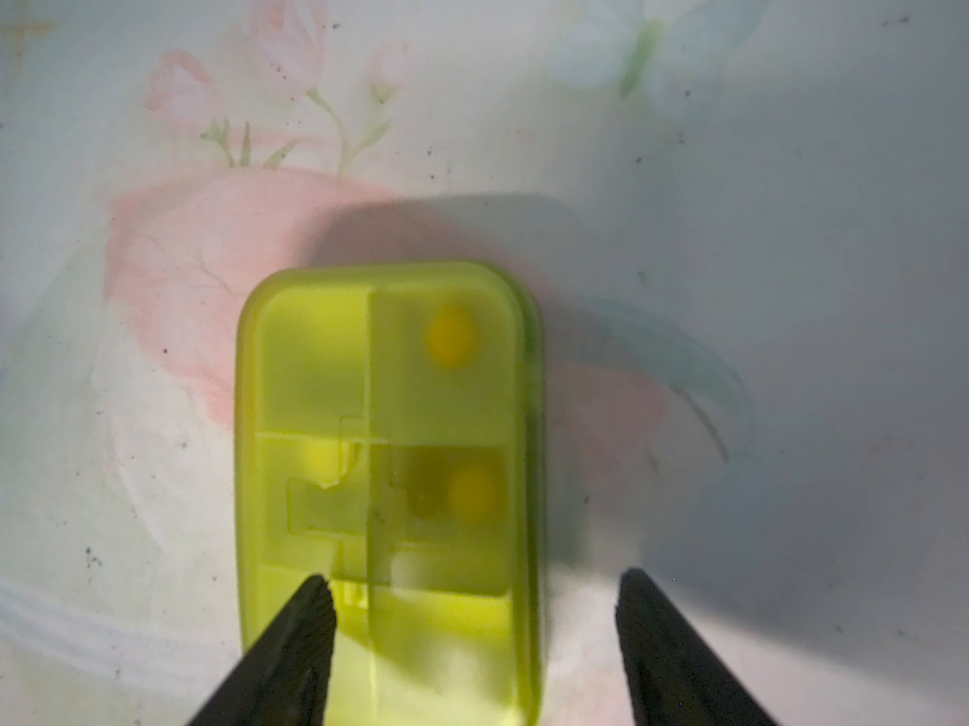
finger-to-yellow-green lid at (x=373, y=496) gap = 2.6 centimetres
